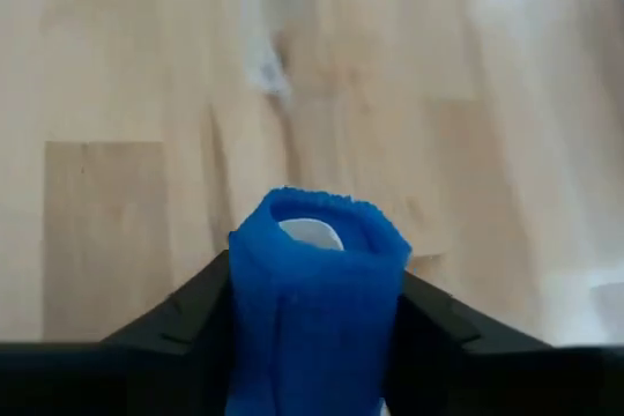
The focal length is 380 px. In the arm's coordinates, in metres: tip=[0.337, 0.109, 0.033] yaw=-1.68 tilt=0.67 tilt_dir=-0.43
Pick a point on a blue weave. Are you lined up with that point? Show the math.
Blue weave: pixel (316, 294)
Going straight down, the gripper lands at: (301, 270)
Gap right in the image ≈ -0.009 m, after correcting for the viewing angle (in raw pixels, the point is right of the landing spot)
Gap up in the image ≈ -0.009 m
Image right, in the arm's axes = (cos(yaw), sin(yaw)) = (cos(-1.68), sin(-1.68)) = (-0.109, -0.994)
Image up, in the arm's axes = (-sin(yaw), cos(yaw)) = (0.994, -0.109)
Move = gap right · image right + gap up · image up = -0.009 · (-0.109, -0.994) + (-0.009) · (0.994, -0.109) = (-0.008, 0.010) m
Target = tip + move = (0.337, 0.109) + (-0.008, 0.010) = (0.329, 0.119) m
Distance to move = √((-0.008)² + 0.010²) = 0.013 m
Lined up (within 0.02 m)? 0.013 < 0.02, so yes
